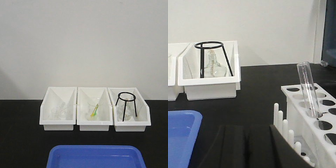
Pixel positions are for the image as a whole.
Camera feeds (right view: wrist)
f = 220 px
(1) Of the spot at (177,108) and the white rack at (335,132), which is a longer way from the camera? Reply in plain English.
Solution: When the spot at (177,108) and the white rack at (335,132) are compared by camera distance, the farther is the spot at (177,108).
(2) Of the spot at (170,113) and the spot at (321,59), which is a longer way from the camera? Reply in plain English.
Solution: When the spot at (170,113) and the spot at (321,59) are compared by camera distance, the farther is the spot at (321,59).
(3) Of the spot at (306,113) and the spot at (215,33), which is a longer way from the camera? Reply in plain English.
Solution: When the spot at (306,113) and the spot at (215,33) are compared by camera distance, the farther is the spot at (215,33).
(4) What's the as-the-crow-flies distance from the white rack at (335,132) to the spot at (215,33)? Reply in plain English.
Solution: The real-world distance between the white rack at (335,132) and the spot at (215,33) is approximately 61.2 cm.
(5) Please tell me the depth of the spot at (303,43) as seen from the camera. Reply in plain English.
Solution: The spot at (303,43) has a depth from the camera of 81.4 cm.
